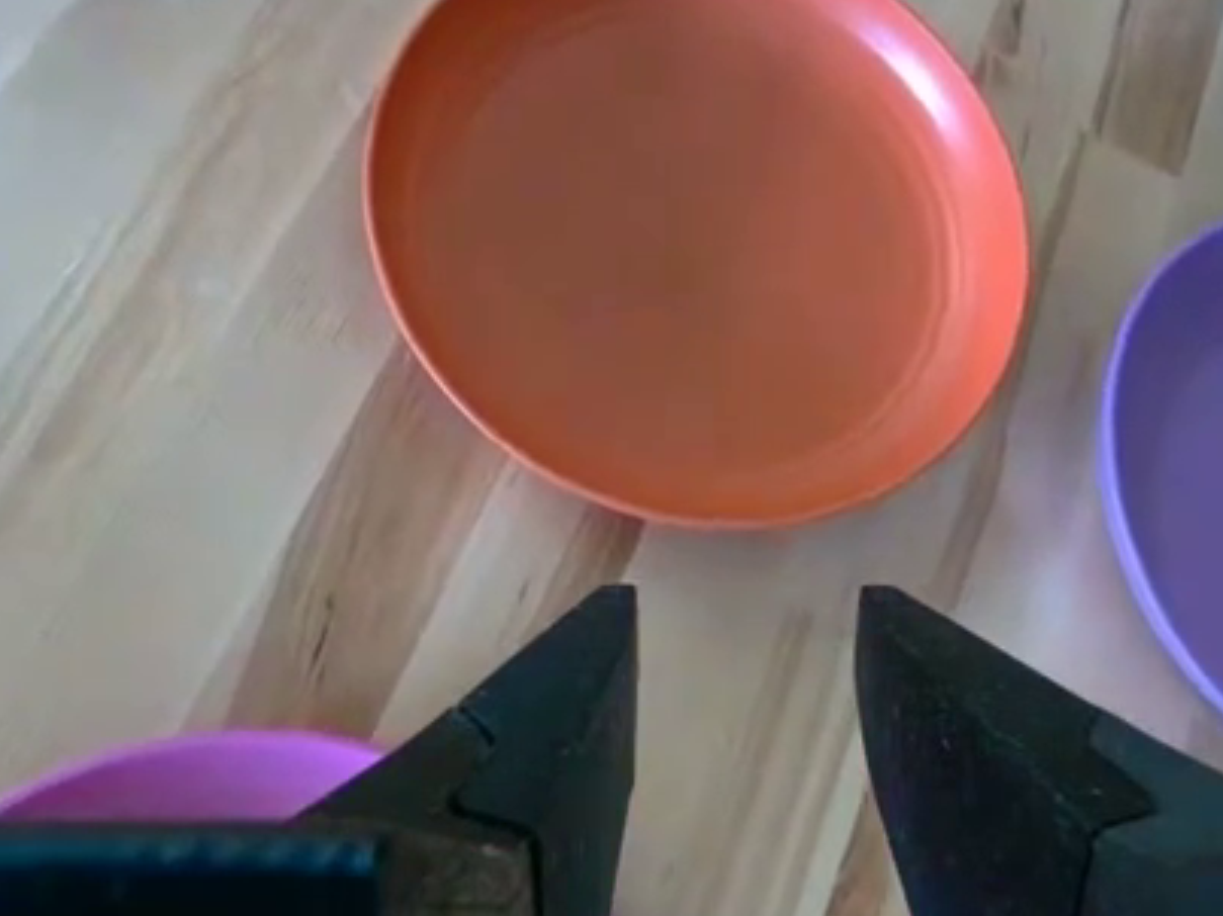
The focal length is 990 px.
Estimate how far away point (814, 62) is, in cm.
33.2
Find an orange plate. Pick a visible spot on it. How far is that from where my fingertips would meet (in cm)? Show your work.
Where the fingertips would meet: pixel (761, 632), depth ≈ 11.0 cm
Orange plate: pixel (702, 241), depth ≈ 31.0 cm
Ahead = object depth − fingertip depth = 31.0 − 11.0 = 20.0 cm
Right of the fingertips ≈ 0.0 cm
Down from the fingertips ≈ -8.8 cm
Straight-line distance = √(ahead² + right² + down²) = √(20.0² + 0.0² + (-8.8)²) = 21.9 cm
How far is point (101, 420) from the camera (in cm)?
26.6
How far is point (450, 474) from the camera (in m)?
0.281
